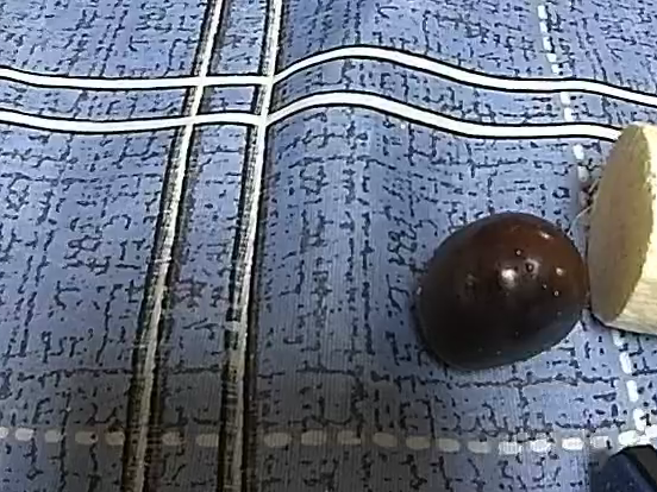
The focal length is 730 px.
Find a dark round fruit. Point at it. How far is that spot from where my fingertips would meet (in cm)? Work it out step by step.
Where the fingertips would meet: at (288, 429), depth ≈ 13.1 cm
Dark round fruit: at (502, 289), depth ≈ 10.9 cm
Forward = object depth - fingertip depth = 10.9 - 13.1 = -2.2 cm
Right of the fingertips ≈ 3.3 cm
Down from the fingertips ≈ -2.7 cm
Straight-line distance = √(forward² + right² + down²) = √((-2.2)² + 3.3² + (-2.7)²) = 4.8 cm
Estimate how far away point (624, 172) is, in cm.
12.0
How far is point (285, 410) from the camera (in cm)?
11.5
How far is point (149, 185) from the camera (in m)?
0.143
